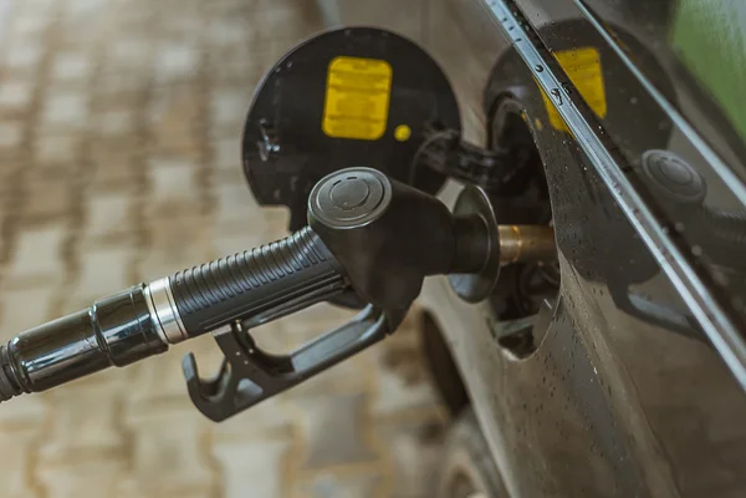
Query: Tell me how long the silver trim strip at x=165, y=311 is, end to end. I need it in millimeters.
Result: 41 mm.
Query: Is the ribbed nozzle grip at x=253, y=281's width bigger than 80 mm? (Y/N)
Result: N.
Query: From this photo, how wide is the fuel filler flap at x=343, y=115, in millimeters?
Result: 158 mm.
